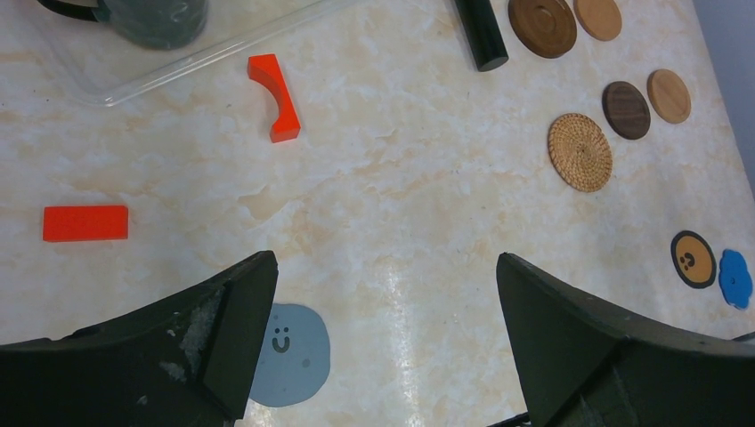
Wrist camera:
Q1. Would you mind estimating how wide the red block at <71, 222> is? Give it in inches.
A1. 1.0 in

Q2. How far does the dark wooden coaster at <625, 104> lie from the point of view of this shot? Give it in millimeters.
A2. 550 mm

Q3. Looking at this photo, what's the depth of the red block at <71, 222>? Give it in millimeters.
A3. 283 mm

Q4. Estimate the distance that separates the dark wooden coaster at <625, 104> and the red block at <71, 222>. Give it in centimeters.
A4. 66.1 cm

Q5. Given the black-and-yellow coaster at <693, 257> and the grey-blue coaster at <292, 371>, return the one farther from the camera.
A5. The black-and-yellow coaster

